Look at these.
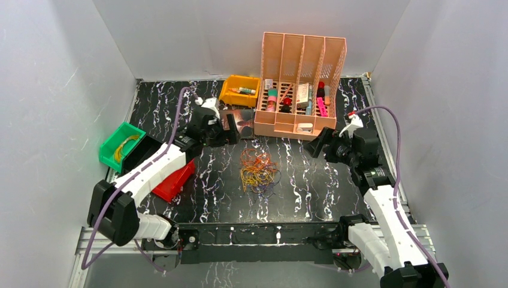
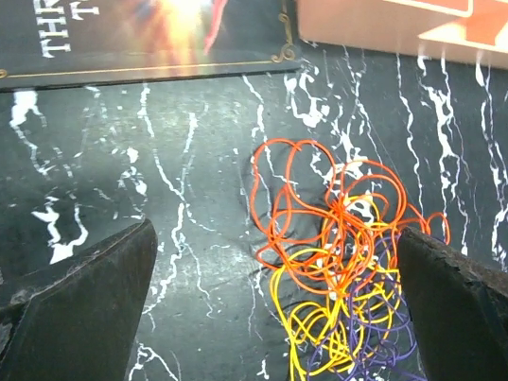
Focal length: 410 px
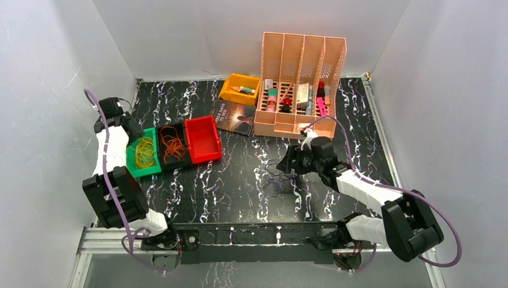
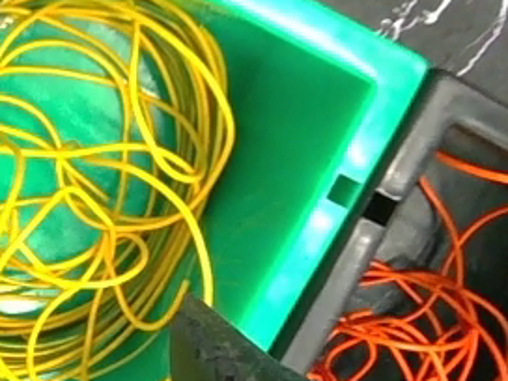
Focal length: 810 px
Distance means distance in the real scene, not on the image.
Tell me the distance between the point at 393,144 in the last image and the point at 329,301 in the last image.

Approximately 40 millimetres.

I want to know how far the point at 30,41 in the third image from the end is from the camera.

About 240 millimetres.

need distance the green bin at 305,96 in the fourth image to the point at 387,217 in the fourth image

It comes to 39 millimetres.

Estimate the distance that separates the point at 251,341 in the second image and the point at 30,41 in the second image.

Around 243 millimetres, point to point.

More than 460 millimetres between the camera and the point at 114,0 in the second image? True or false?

False

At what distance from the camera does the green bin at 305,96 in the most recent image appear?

Approximately 219 millimetres.

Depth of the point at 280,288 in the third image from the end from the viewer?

I'd estimate 310 millimetres.

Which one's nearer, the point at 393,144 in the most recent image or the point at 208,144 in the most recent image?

Closer: the point at 393,144 in the most recent image

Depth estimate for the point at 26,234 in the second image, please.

I'd estimate 253 millimetres.

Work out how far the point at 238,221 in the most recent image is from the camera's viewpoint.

The point at 238,221 in the most recent image sits about 227 millimetres away.

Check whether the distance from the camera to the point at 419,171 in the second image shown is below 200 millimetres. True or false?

False

